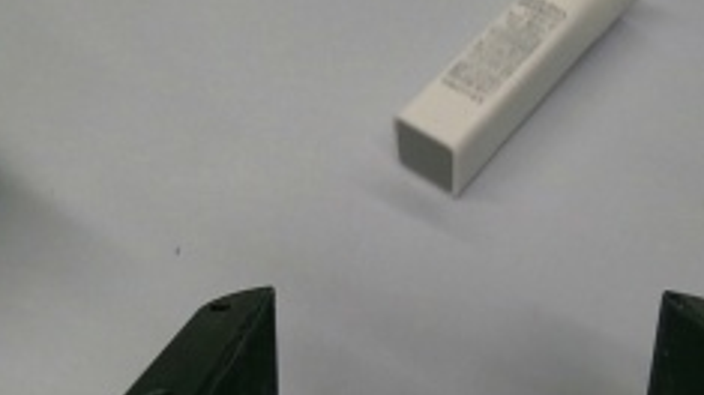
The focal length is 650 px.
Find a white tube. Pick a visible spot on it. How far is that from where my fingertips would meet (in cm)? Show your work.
Where the fingertips would meet: at (451, 321), depth ≈ 11.2 cm
White tube: at (477, 100), depth ≈ 15.4 cm
Ahead = object depth - fingertip depth = 15.4 - 11.2 = 4.2 cm
Right of the fingertips ≈ 0.9 cm
Down from the fingertips ≈ -5.0 cm
Total distance = √(ahead² + right² + down²) = √(4.2² + 0.9² + (-5.0)²) = 6.6 cm
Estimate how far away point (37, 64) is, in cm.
19.4
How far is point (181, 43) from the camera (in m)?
0.196
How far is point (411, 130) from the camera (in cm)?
15.3
